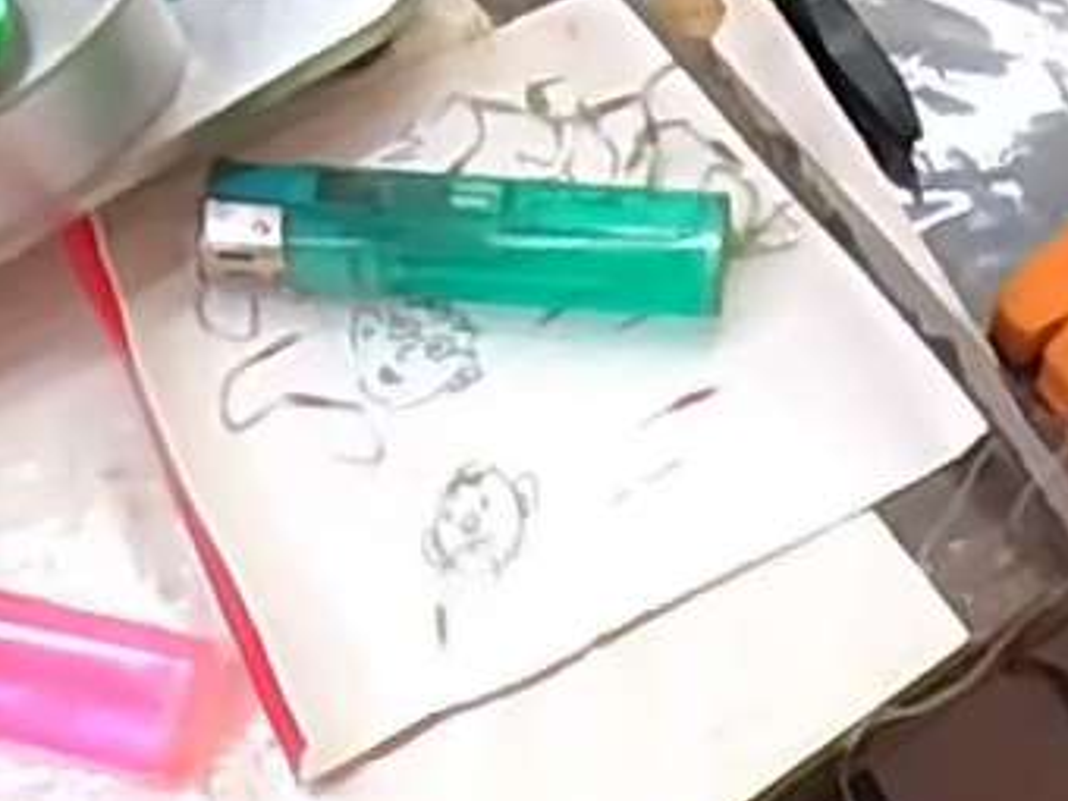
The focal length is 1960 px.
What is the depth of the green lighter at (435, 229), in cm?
29.1
